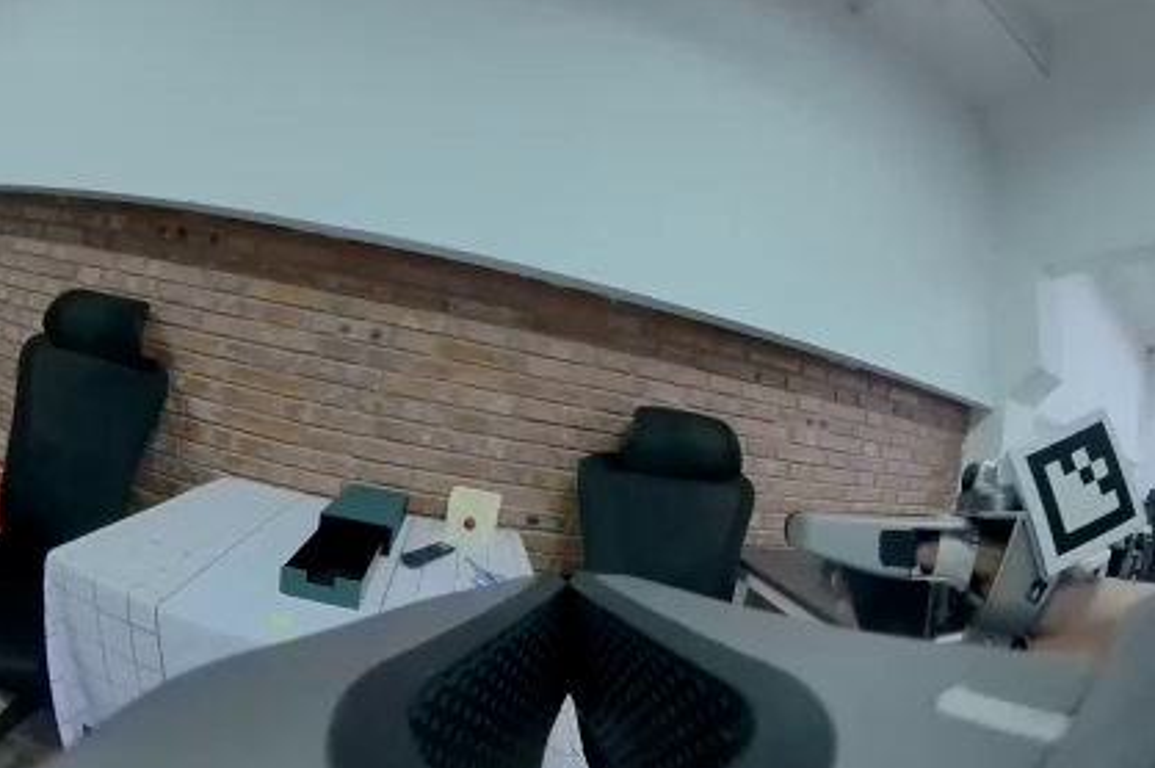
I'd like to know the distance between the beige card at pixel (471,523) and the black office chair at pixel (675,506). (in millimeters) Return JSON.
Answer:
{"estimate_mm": 520}
